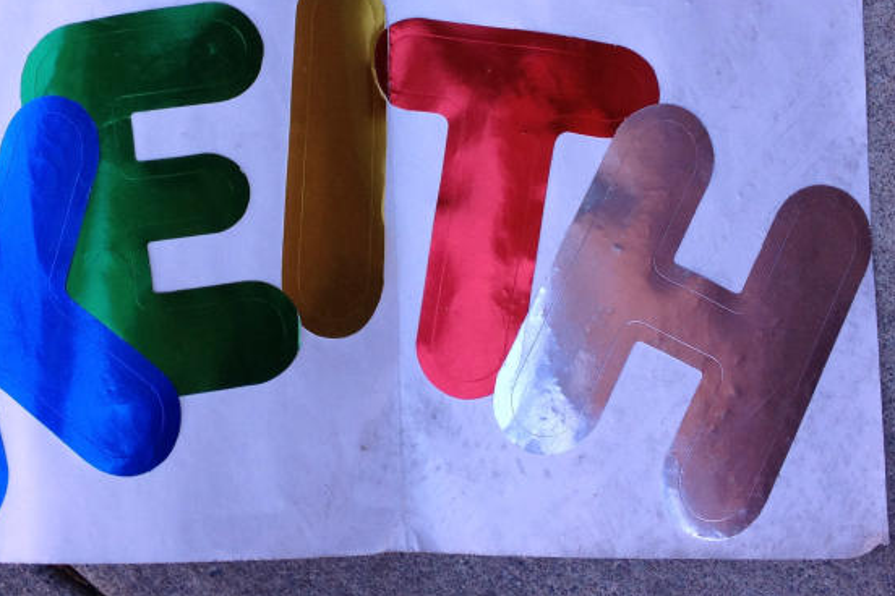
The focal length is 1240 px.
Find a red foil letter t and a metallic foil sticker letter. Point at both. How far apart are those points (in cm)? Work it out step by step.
Red foil letter t: at (496, 170), depth ≈ 89.1 cm
Metallic foil sticker letter: at (7, 326), depth ≈ 87.2 cm
Gap in the image plane ≈ 36.2 cm
Depth gap = 89.1 − 87.2 = 1.9 cm
Total distance = √(gap in the image plane² + depth gap²) = √(36.2² + 1.9²) = 36.2 cm
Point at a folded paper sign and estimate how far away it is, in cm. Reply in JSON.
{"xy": [362, 154], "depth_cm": 89.1}
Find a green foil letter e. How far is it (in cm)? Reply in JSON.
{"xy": [166, 190], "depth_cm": 87.8}
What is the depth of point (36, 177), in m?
0.88
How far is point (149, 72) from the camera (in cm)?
88.7
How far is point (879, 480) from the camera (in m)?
0.88
